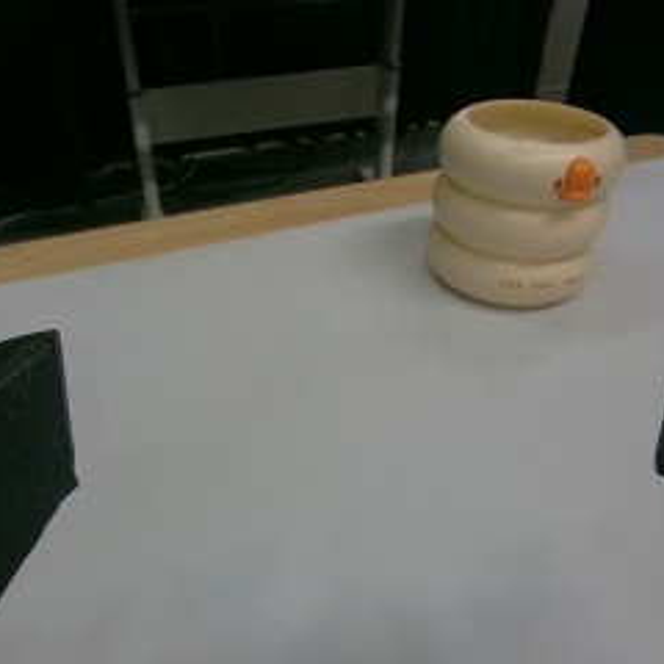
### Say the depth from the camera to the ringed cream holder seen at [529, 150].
about 31.2 cm

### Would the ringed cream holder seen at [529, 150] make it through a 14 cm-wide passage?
yep

